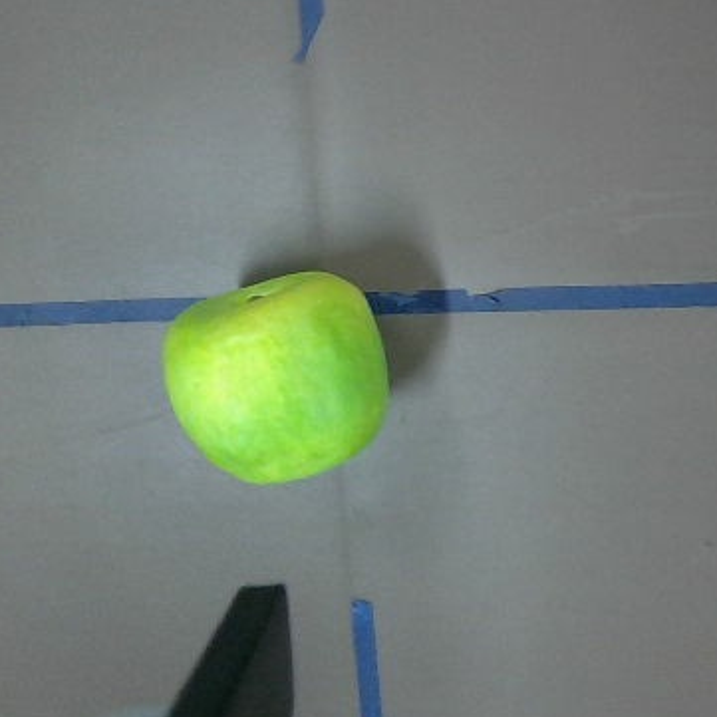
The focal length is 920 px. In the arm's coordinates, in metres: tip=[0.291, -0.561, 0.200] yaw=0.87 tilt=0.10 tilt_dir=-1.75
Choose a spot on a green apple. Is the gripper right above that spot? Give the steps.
Green apple: pixel (275, 362)
Where the gripper would land: (573, 322)
Gap right in the picture ≈ -0.103 m
Gap up in the picture ≈ 0.001 m
Picture right, in the arm's axes = (cos(yaw), sin(yaw)) = (cos(0.87), sin(0.87)) = (0.645, 0.764)
Picture up, in the arm's axes = (-sin(yaw), cos(yaw)) = (-0.764, 0.645)
Move = gap right · picture right + gap up · picture up = -0.103 · (0.645, 0.764) + 0.001 · (-0.764, 0.645) = (-0.067, -0.078) m
Goal = tip + move = (0.291, -0.561) + (-0.067, -0.078) = (0.224, -0.639) m
Distance to move = √((-0.067)² + (-0.078)²) = 0.103 m
Lined up (within 0.02 m)? 0.103 ≥ 0.02, so no
